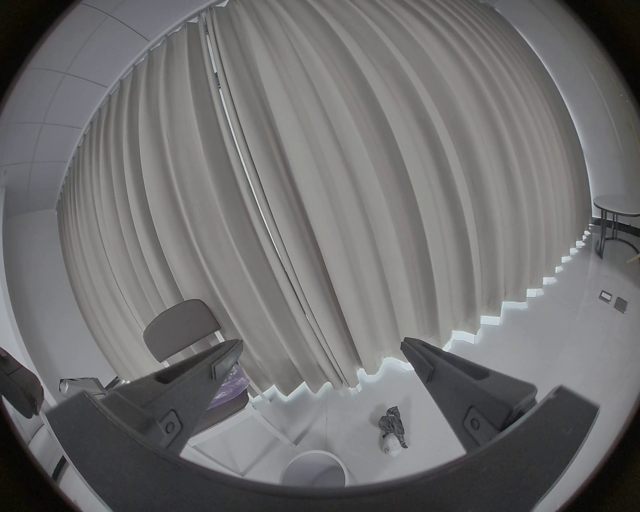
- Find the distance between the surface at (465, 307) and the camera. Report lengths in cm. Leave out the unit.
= 73.6
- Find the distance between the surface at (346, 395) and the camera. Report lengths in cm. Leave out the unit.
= 80.0
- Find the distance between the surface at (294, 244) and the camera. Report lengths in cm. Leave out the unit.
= 66.6
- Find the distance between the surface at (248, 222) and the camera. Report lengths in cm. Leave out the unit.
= 75.0
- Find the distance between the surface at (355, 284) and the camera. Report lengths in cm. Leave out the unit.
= 74.4
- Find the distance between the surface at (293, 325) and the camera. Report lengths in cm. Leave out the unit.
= 83.7
